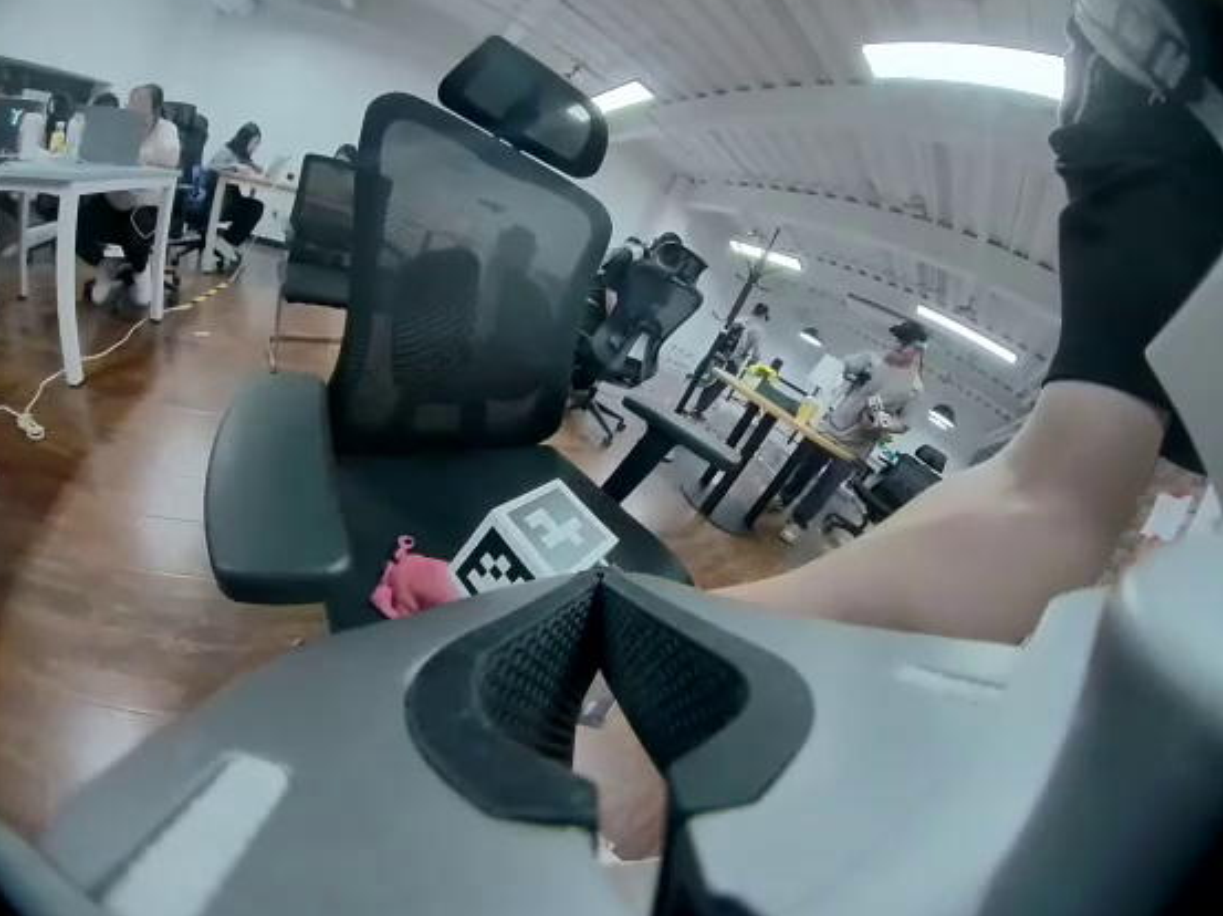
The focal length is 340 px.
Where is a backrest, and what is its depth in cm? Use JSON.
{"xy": [655, 304], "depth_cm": 158.4}
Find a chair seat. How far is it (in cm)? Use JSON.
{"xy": [434, 496], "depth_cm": 45.2}
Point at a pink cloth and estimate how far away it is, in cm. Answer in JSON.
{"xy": [414, 585], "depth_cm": 28.4}
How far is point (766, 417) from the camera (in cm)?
149.6
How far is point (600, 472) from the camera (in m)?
1.691
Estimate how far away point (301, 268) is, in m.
0.975
